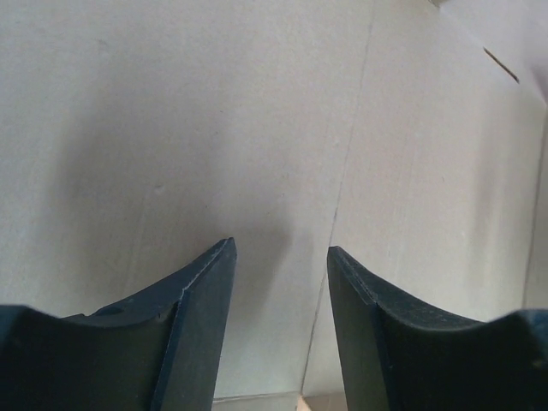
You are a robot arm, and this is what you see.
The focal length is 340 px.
When the spot at (324, 177) and the spot at (533, 95) are compared by camera distance, the farther is the spot at (533, 95).
Of the spot at (110, 244) and the spot at (309, 355), the shallower in depth is the spot at (110, 244).
The spot at (386, 285) lies at roughly 0.097 metres from the camera.
The spot at (386, 319) has a depth from the camera of 0.070 metres.
The spot at (533, 95) lies at a distance from the spot at (309, 355) of about 0.307 metres.
In camera coordinates, the spot at (74, 199) has a depth of 0.116 metres.
distance from the spot at (324, 177) to the spot at (110, 244) is roughly 0.105 metres
